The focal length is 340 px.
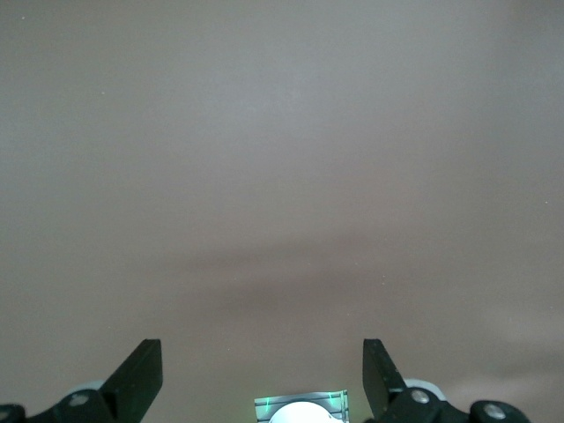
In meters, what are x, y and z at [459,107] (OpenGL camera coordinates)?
(0.318, 0.197, -0.616)

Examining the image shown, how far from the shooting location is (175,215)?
0.641 meters

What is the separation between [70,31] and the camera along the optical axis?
1.909 ft

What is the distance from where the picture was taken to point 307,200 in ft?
2.100

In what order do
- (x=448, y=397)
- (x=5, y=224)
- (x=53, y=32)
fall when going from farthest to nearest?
(x=448, y=397), (x=5, y=224), (x=53, y=32)

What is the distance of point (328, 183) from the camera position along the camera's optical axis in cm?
63.6

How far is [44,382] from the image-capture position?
695mm

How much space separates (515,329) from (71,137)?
0.942 m

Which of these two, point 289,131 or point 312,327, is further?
point 312,327

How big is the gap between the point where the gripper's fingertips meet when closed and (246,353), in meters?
0.576

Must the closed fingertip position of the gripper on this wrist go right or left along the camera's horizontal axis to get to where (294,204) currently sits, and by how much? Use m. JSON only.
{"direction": "right", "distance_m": 0.029}

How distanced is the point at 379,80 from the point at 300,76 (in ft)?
0.464

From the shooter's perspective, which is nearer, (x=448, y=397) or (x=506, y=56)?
(x=506, y=56)

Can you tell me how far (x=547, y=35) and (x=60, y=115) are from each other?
87.4cm

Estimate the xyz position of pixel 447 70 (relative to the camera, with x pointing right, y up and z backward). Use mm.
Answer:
(290, 259, -604)

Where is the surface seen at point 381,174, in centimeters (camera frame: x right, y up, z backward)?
(17.9, 7.5, -63.5)

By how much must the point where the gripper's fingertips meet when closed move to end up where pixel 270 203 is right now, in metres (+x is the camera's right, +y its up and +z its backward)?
(-0.015, 0.085, -0.475)

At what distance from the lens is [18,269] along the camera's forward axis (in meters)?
0.653

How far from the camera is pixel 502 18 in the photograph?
591 millimetres

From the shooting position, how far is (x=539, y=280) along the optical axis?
677 millimetres

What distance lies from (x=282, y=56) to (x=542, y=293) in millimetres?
685

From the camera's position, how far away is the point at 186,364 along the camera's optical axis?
695mm

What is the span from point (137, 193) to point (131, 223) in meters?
0.059

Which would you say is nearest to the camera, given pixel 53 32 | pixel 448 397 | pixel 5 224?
pixel 53 32

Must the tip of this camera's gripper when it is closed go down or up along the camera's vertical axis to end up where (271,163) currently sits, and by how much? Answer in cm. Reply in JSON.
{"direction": "up", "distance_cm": 15.7}

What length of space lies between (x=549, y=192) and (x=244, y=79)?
61.1 centimetres

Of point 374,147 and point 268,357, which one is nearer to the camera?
point 374,147
